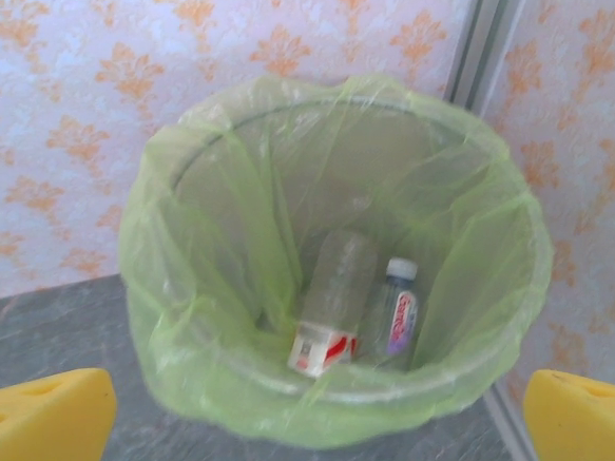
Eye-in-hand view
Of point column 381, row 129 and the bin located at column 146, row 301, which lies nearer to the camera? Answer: bin located at column 146, row 301
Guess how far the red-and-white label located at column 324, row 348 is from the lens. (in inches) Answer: 16.4
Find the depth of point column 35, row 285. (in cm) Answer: 56.7
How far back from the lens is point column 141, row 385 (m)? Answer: 0.484
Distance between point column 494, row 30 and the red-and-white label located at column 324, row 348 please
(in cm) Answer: 35.6
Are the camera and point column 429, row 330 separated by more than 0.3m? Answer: Yes
